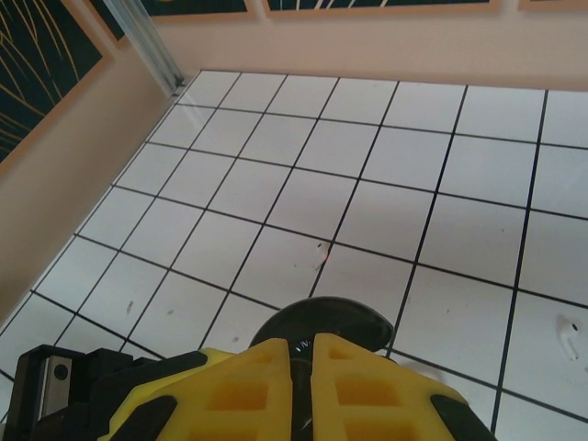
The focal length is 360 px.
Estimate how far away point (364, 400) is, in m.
0.071
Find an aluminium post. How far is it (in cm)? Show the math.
Pixel: (147, 41)
Opposite edges: (136, 50), (158, 35)
Size in the image = sqrt((158 - 136)^2 + (50 - 35)^2) = 27 px
True size ≈ 5.2 cm
Distance = focal length * true size / size in the image = 360 * 5.2 / 27 = 69.3 cm
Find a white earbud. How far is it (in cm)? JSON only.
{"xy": [570, 338], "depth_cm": 32.9}
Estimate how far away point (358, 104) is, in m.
0.563
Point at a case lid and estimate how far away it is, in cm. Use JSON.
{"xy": [322, 317], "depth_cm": 11.6}
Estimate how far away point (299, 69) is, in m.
0.637
